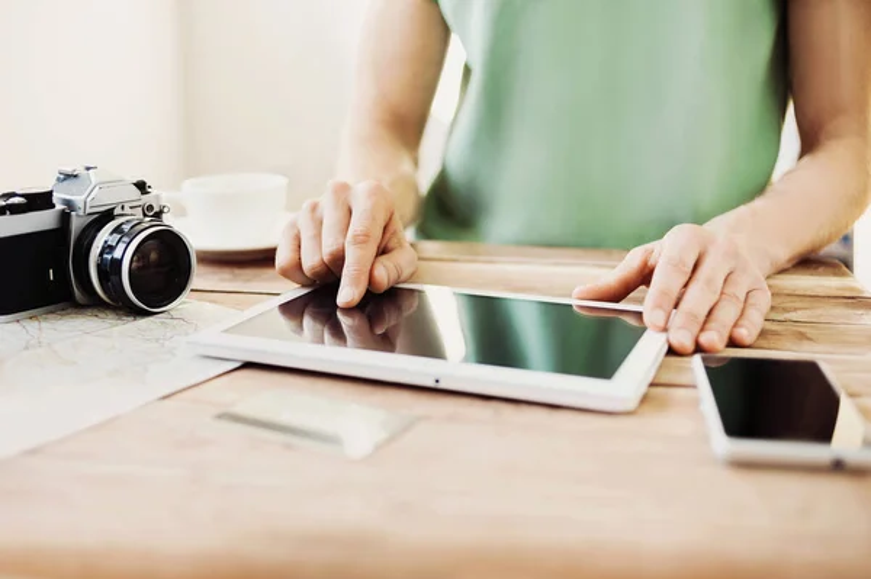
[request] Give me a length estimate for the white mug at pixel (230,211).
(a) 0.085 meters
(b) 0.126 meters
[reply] a
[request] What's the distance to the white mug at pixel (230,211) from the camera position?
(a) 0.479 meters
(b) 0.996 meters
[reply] b
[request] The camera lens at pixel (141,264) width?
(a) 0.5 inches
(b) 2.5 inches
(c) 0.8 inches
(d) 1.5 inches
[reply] b
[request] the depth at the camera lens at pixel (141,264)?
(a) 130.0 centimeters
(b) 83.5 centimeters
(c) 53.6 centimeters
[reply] b
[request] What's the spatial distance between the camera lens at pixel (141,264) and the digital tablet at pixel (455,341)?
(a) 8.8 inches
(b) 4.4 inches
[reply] a
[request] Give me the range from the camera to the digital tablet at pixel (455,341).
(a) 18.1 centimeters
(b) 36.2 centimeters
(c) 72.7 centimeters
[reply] c
